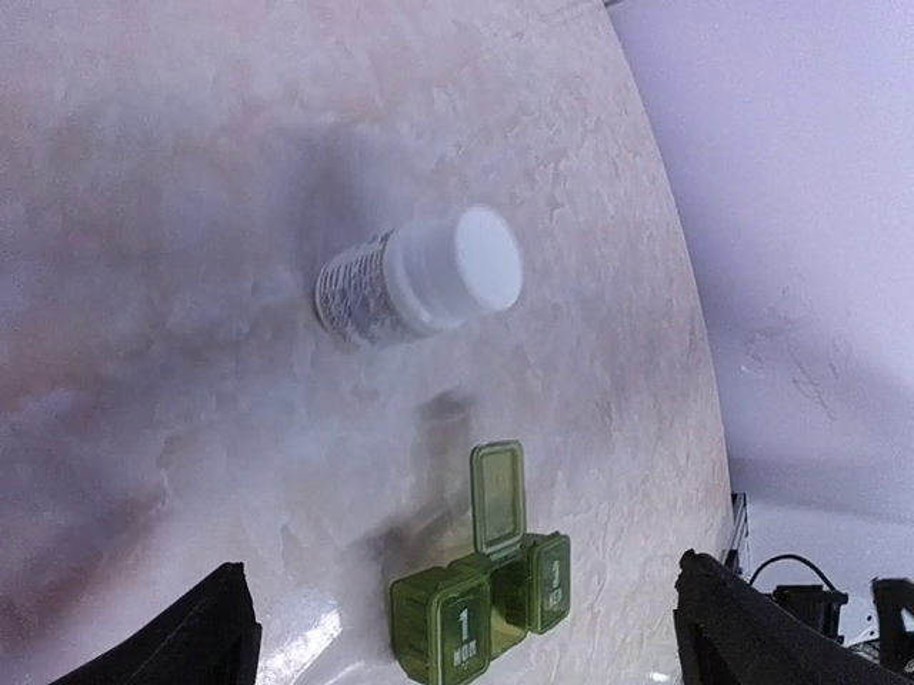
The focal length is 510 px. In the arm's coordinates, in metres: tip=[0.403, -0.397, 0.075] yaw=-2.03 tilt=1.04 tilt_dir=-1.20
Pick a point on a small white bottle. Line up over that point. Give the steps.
Small white bottle: pixel (407, 286)
Where the gripper would land: (295, 550)
Gap right in the image: about 0.007 m
Gap up in the image: about 0.072 m
Image right, in the arm's axes = (cos(yaw), sin(yaw)) = (cos(-2.03), sin(-2.03)) = (-0.443, -0.896)
Image up, in the arm's axes = (-sin(yaw), cos(yaw)) = (0.896, -0.443)
Move = gap right * image right + gap up * image up = 0.007 * (-0.443, -0.896) + 0.072 * (0.896, -0.443) = (0.061, -0.038) m
New position = tip + move = (0.403, -0.397) + (0.061, -0.038) = (0.464, -0.435) m
Distance to move = sqrt(0.061^2 + (-0.038)^2) = 0.072 m
Lined up to begin with (within 0.02 m)? 0.072 >= 0.02, so no
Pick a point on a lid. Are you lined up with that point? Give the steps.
Lid: pixel (496, 463)
Where the gripper would land: (295, 550)
Gap right in the image: about 0.068 m
Gap up in the image: about 0.027 m
Image right, in the arm's axes = (cos(yaw), sin(yaw)) = (cos(-2.03), sin(-2.03)) = (-0.443, -0.896)
Image up, in the arm's axes = (-sin(yaw), cos(yaw)) = (0.896, -0.443)
Move = gap right * image right + gap up * image up = 0.068 * (-0.443, -0.896) + 0.027 * (0.896, -0.443) = (-0.006, -0.073) m
New position = tip + move = (0.403, -0.397) + (-0.006, -0.073) = (0.397, -0.470) m
Distance to move = sqrt((-0.006)^2 + (-0.073)^2) = 0.073 m
Lined up (within 0.02 m)? 0.073 >= 0.02, so no
